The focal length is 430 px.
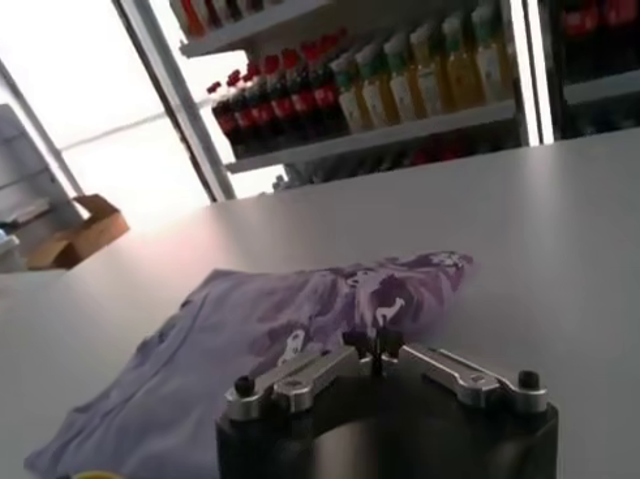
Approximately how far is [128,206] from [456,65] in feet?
8.010

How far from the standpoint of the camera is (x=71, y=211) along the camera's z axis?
3153 millimetres

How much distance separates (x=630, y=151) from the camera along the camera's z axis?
403mm

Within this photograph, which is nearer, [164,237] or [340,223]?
[340,223]

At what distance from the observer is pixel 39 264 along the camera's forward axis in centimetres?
253.2

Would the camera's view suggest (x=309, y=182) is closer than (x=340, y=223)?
No

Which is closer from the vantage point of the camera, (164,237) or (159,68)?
(164,237)

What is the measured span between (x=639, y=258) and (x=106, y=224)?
2.876m

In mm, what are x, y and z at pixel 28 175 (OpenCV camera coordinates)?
(-1888, -418, 2998)

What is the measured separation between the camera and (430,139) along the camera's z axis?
48.28 inches

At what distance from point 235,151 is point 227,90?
185 millimetres

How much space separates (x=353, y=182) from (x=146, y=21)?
187.1cm

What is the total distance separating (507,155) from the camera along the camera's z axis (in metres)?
0.500

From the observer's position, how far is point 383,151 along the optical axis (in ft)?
4.529

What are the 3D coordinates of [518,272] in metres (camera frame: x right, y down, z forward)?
(0.150, 0.025, 0.314)

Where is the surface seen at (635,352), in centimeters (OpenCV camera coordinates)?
(17.5, 6.2, 22.2)

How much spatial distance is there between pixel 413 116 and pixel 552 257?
829 millimetres

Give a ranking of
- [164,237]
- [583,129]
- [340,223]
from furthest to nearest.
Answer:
[583,129]
[164,237]
[340,223]

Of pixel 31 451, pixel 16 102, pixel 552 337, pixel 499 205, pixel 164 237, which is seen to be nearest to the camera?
pixel 552 337

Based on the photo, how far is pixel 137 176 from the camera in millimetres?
2675

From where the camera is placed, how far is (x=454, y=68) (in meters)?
0.983

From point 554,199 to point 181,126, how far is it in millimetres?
1173

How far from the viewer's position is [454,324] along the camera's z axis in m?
0.294
